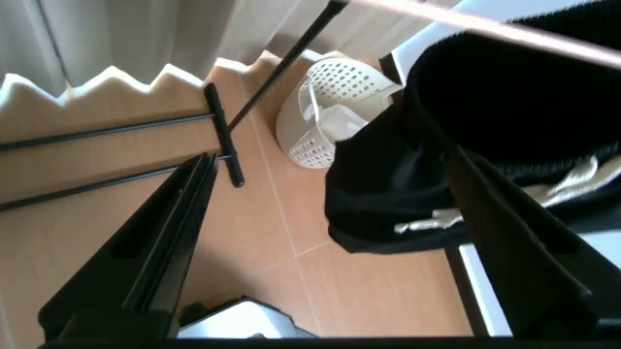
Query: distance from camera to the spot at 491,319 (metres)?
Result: About 1.532 m from the camera.
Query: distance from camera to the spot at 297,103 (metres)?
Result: About 1.082 m from the camera.
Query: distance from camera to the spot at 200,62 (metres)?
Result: About 1.074 m from the camera.
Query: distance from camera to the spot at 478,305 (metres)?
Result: About 1.544 m from the camera.
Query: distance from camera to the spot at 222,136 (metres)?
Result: About 1.161 m from the camera.
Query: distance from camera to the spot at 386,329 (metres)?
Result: About 1.332 m from the camera.
